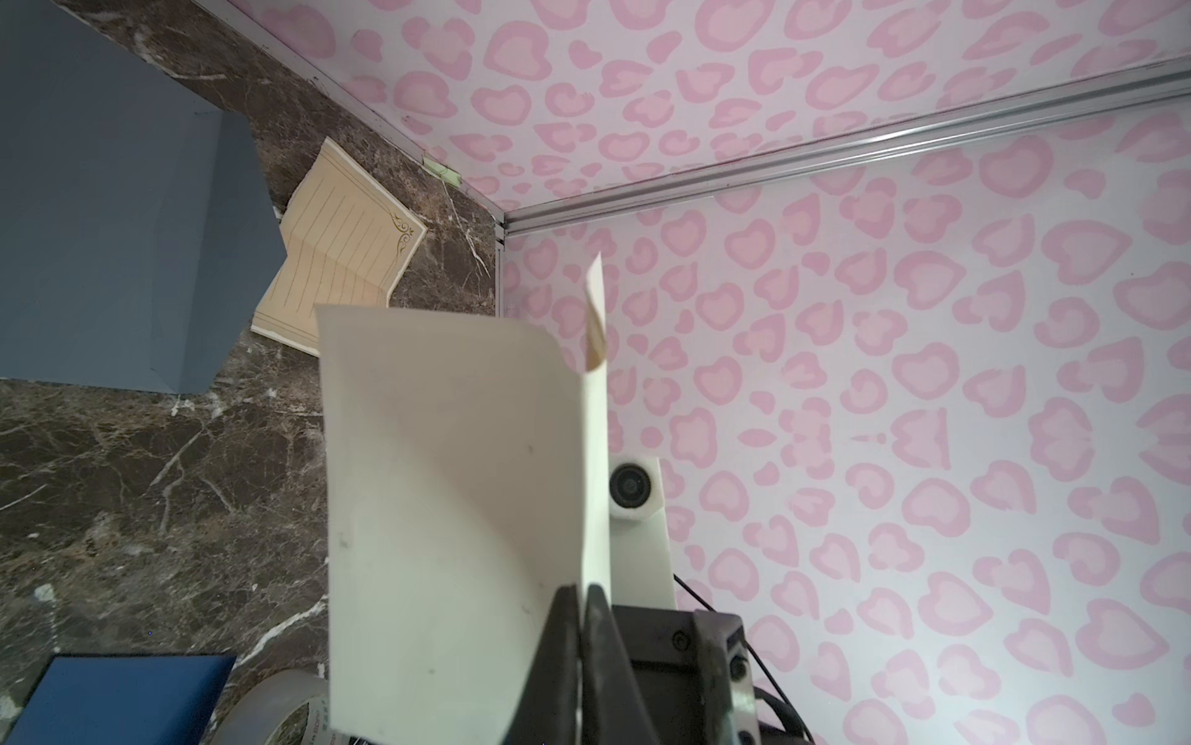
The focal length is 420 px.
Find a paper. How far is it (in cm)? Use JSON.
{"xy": [353, 236], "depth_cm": 44.0}
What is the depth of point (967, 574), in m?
0.521
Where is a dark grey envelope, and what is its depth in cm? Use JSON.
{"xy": [142, 249], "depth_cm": 29.2}
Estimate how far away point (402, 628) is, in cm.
11.3
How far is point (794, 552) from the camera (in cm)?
59.6
